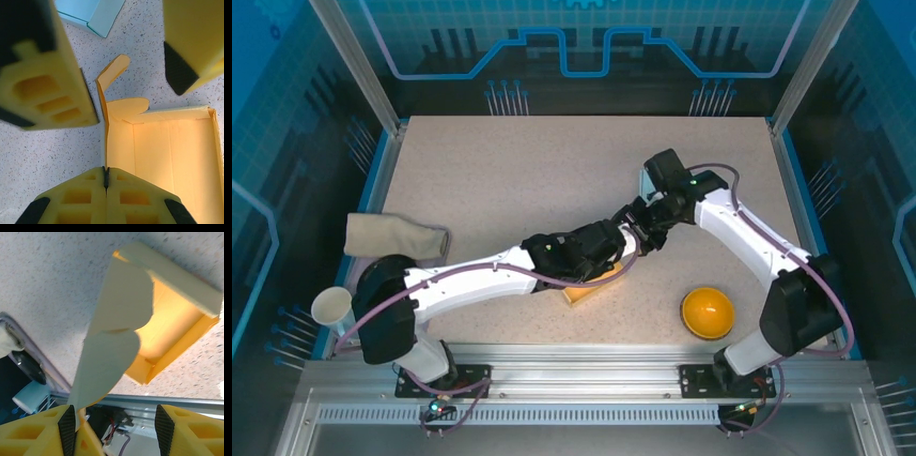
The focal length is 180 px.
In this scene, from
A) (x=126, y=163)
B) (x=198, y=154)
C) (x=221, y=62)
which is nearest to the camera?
(x=221, y=62)

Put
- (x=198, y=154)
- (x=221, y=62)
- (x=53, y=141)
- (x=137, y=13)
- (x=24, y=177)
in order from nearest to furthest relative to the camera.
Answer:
1. (x=221, y=62)
2. (x=198, y=154)
3. (x=137, y=13)
4. (x=53, y=141)
5. (x=24, y=177)

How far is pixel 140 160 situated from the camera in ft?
0.788

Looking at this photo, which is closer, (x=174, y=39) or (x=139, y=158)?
(x=174, y=39)

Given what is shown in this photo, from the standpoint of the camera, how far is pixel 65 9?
0.300 metres

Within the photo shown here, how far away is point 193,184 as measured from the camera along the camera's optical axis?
211 millimetres

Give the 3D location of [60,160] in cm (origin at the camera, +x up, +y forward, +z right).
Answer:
(-8.6, 32.2, -9.2)

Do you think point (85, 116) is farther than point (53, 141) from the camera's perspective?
No

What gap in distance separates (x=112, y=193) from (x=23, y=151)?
368mm

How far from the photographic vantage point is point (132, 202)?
71 mm

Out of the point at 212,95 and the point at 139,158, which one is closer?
the point at 212,95

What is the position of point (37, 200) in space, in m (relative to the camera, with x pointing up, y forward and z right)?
(-0.030, 0.060, -0.025)

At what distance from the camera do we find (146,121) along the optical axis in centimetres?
23.9

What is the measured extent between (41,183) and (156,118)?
0.834ft

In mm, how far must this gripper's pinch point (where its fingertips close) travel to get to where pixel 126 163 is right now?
149

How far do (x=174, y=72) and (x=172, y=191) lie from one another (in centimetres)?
17.7

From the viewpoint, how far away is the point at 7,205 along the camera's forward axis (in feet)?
1.260

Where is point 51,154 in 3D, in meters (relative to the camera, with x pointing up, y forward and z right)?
(-0.079, 0.336, -0.114)

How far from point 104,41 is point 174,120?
175 millimetres

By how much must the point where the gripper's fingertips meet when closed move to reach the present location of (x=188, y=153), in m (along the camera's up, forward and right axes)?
(-0.015, 0.123, 0.093)

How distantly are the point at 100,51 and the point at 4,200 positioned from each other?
0.380m

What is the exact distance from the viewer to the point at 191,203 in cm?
20.9

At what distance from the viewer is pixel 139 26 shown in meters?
0.275

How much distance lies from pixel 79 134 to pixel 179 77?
0.797ft

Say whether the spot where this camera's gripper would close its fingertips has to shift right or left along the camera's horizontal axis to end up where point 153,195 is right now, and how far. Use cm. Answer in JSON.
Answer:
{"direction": "right", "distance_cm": 1.8}

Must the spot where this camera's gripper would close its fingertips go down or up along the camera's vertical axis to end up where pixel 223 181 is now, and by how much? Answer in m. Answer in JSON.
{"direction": "down", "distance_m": 0.040}

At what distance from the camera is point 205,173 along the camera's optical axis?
0.679 feet
